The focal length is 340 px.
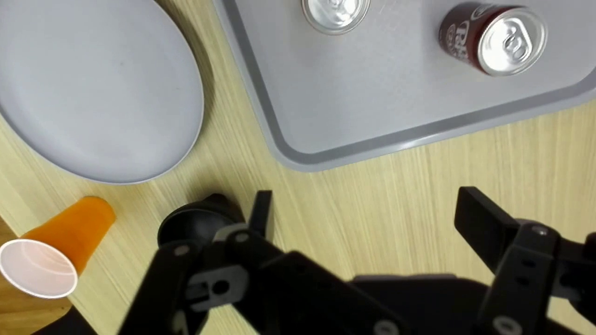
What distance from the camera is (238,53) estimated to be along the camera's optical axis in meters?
0.382

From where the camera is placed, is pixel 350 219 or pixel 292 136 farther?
pixel 350 219

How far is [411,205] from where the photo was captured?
478 millimetres

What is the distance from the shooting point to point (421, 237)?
1.649 ft

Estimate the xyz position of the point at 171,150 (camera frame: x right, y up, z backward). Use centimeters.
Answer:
(-17.0, 2.2, -45.1)

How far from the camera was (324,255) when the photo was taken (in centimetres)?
52.6

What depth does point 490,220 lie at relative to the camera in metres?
0.133

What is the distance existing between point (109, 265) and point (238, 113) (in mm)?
348

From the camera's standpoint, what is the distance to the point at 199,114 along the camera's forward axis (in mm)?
423

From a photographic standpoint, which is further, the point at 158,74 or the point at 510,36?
the point at 158,74

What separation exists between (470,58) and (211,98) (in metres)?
0.287

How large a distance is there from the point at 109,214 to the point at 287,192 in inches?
10.22

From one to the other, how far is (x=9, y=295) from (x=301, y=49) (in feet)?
6.632

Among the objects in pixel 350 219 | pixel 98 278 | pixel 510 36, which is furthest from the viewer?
pixel 98 278

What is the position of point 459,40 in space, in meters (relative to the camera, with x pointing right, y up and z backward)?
(0.150, 0.120, -0.323)

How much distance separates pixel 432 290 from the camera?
0.094 meters

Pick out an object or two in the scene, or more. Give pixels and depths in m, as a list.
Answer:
- upright orange cup [74, 227]: 0.426 m
- black bowl [195, 227]: 0.496 m

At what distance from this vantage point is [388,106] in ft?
1.359
